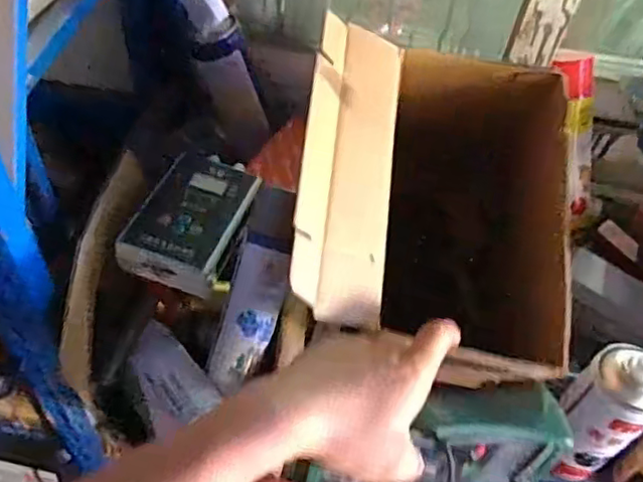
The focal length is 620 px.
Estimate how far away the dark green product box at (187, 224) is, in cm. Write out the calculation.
Edges: (213, 156), (154, 283)
Real size ≈ 14.0 cm
Apparent size = √((213 - 154)² + (283 - 156)²) = 140 px
Depth = focal length × real size / apparent size = 620 × 14.0 / 140 = 62.0 cm
